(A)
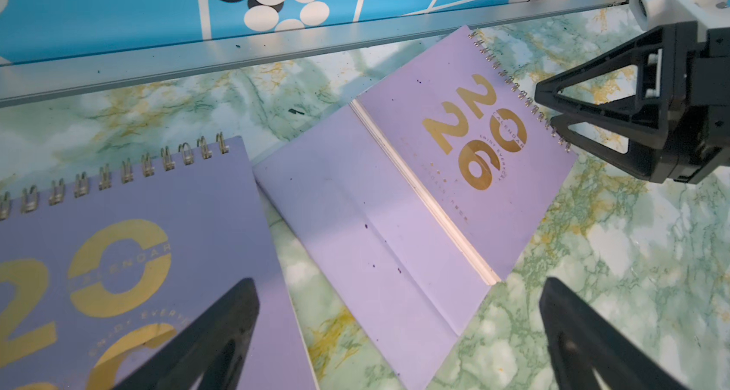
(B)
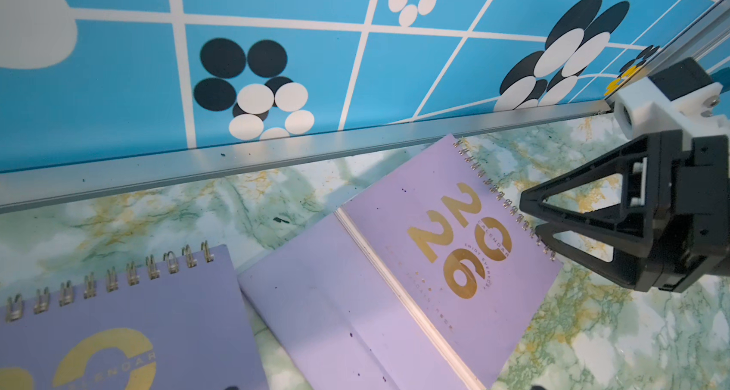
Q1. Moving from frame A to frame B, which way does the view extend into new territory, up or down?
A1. up

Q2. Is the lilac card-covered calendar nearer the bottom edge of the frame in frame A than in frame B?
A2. no

